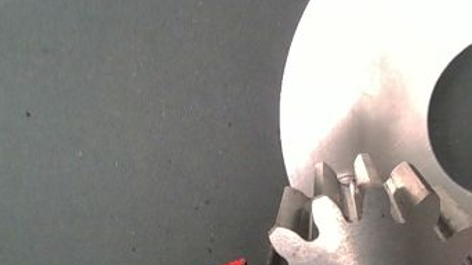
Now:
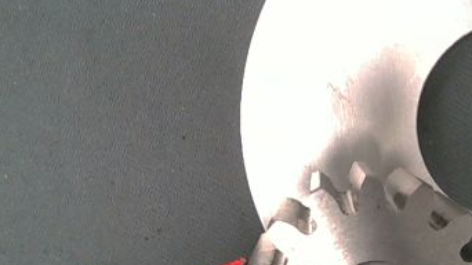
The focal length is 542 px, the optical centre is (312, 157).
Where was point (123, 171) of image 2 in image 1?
[178, 152]
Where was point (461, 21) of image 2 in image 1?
[469, 31]
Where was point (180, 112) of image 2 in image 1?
[227, 103]
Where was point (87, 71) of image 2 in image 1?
[150, 66]
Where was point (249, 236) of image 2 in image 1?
hidden
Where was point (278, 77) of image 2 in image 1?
[312, 77]
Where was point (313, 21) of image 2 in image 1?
[343, 30]
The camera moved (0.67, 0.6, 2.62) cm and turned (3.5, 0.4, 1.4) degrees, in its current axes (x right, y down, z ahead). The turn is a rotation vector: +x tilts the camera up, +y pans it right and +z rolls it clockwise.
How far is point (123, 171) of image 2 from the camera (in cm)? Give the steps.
In image 1: (178, 152)
Lens distortion: small
With the camera's turn undone = (178, 152) rotated by (-3.5, -0.4, -1.4) degrees = (174, 188)
Shift in x = 174 - 123 = 51 px
Pixels from centre = 174 - 312 = -138 px
Depth = (focal length × move right - pixels from centre × move ahead) / shift = (542 × 0.67 - (-138) × 2.62) / 51 = (363.14 - (-361.56)) / 51 = 724.7 / 51 = 14.2 cm
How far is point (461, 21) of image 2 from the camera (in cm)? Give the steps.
In image 1: (469, 31)
Lens distortion: small
With the camera's turn undone = (469, 31) rotated by (-3.5, -0.4, -1.4) degrees = (460, 62)
Shift in y = 62 - 21 = 41 px
Pixels from centre = 62 - 157 = -95 px
Depth = (focal length × move down - pixels from centre × move ahead) / shift = (542 × 0.6 - (-95) × 2.62) / 41 = (325.2 - (-248.9)) / 41 = 574.1 / 41 = 14.0 cm
